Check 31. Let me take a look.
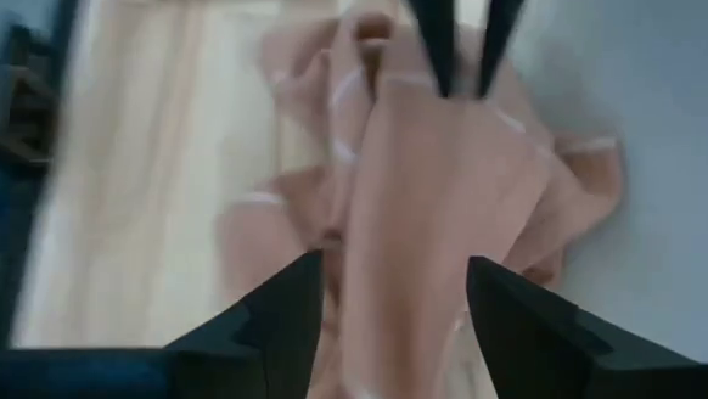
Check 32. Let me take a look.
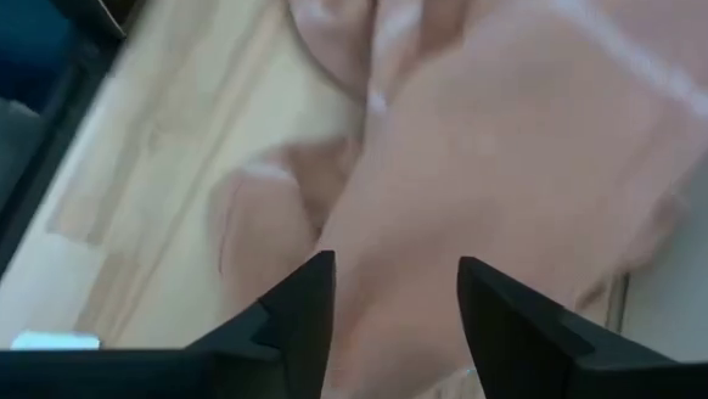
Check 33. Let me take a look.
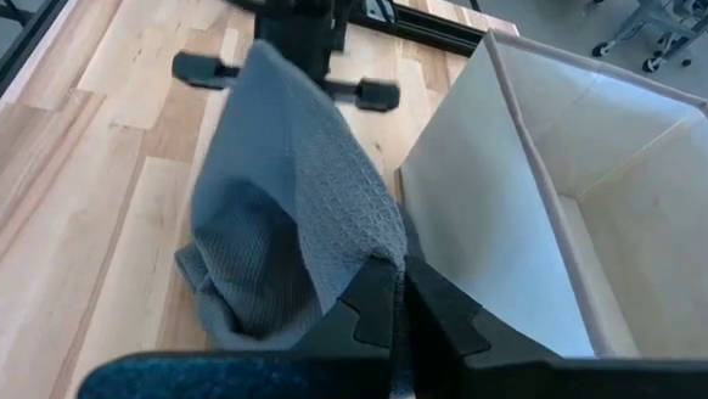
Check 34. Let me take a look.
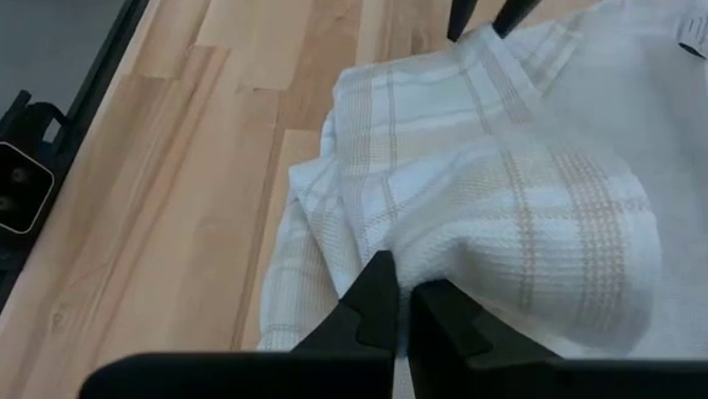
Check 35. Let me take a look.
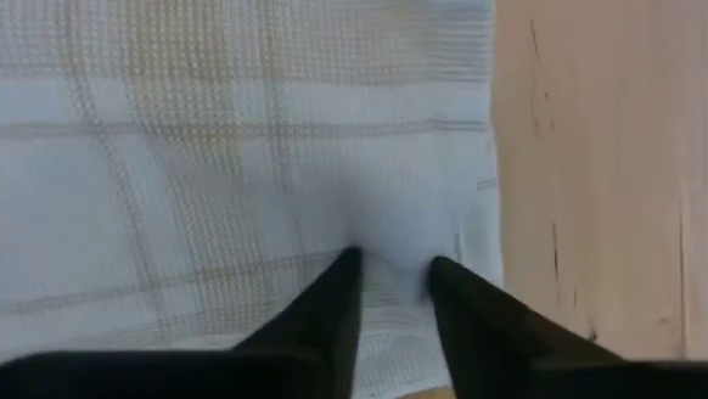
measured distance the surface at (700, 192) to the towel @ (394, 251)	10.7 centimeters
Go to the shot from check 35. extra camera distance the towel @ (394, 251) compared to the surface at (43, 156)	2.3 centimeters
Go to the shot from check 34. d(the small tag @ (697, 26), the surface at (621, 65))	5.9 centimeters
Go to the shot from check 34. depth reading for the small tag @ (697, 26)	28.9 centimeters
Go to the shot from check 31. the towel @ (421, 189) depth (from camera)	21.1 centimeters
